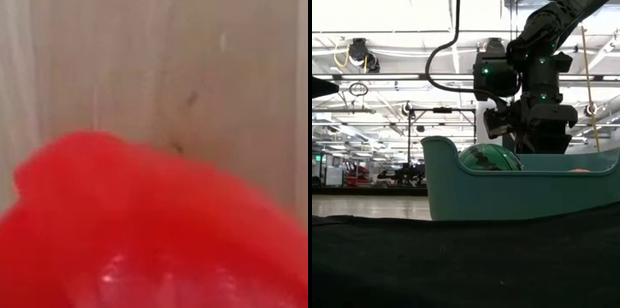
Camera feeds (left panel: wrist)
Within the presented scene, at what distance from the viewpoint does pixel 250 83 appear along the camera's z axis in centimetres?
11.6

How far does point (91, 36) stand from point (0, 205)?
0.038 metres

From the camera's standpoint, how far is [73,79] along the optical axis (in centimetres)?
11.7

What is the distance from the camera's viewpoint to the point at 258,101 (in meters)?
0.116

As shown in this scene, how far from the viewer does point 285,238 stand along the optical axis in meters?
0.083

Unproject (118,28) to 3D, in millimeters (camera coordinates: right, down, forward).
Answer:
(-7, -22, 115)

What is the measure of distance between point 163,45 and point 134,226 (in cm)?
4.7

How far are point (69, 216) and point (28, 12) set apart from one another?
0.050 meters

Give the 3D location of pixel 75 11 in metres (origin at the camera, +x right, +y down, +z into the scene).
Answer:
(-0.014, -0.026, 0.115)

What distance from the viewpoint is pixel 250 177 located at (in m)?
0.120

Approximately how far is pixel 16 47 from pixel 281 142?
0.051 m

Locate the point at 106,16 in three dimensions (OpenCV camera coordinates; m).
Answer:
(-0.009, -0.024, 0.115)

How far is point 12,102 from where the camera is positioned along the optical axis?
4.70 inches

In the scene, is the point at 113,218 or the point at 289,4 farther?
the point at 289,4

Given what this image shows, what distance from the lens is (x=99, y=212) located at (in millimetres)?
80

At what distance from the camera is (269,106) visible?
11.6 cm

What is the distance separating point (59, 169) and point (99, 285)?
20mm

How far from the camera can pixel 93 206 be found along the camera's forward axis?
0.081m
